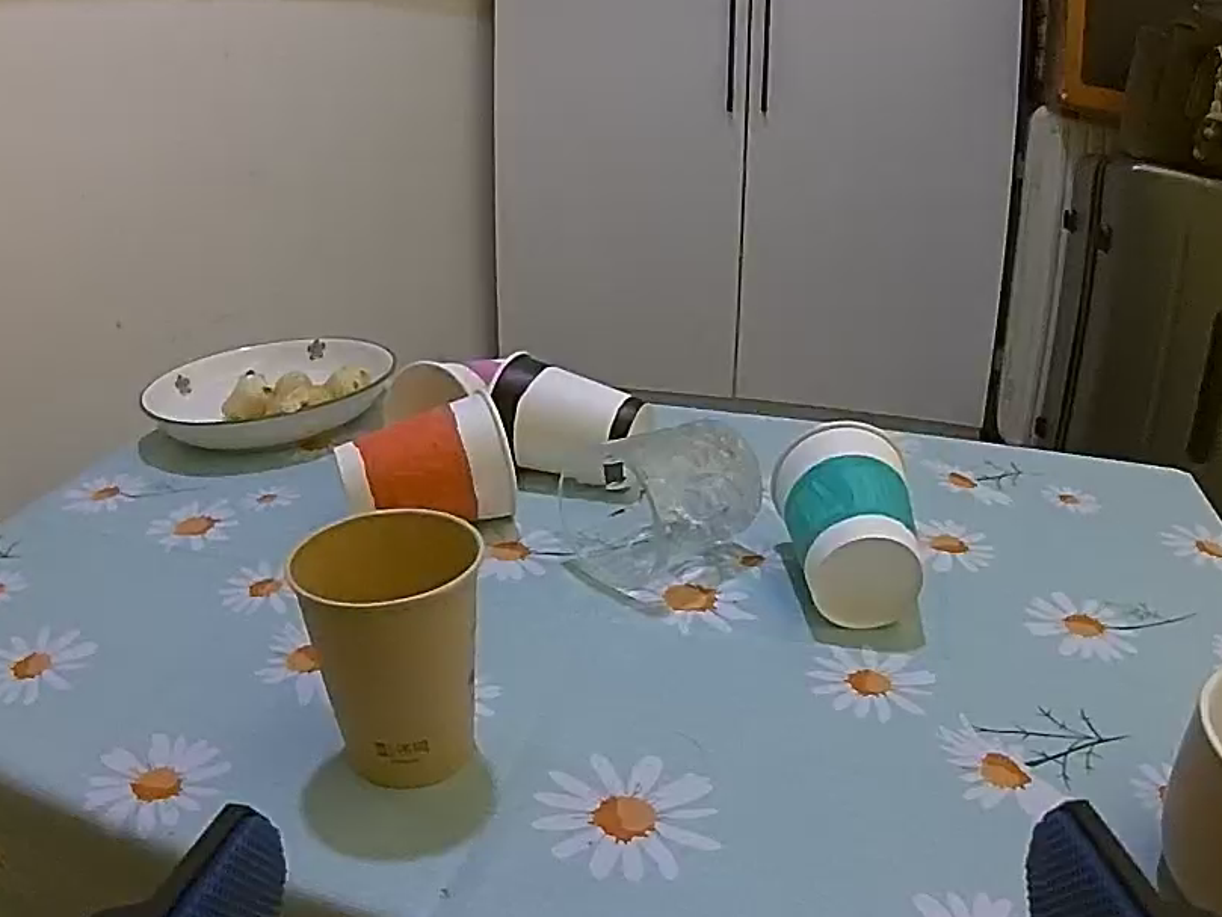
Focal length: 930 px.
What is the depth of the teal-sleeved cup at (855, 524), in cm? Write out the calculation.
Physical span: about 6.0 cm
Opposite edges: (791, 537), (912, 514)
Apparent span = sqrt((912 - 791)^2 + (537 - 514)^2) = 123 px
Distance = focal length * physical span / apparent span = 930 * 6.0 / 123 = 45.4 cm
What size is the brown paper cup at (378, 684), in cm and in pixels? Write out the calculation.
Physical span: about 10.3 cm
Opposite edges: (374, 782), (386, 510)
Apparent span = sqrt((386 - 374)^2 + (782 - 510)^2) = 272 px
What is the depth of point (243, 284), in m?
1.137
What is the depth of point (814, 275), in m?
1.720
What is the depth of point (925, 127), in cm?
153.3
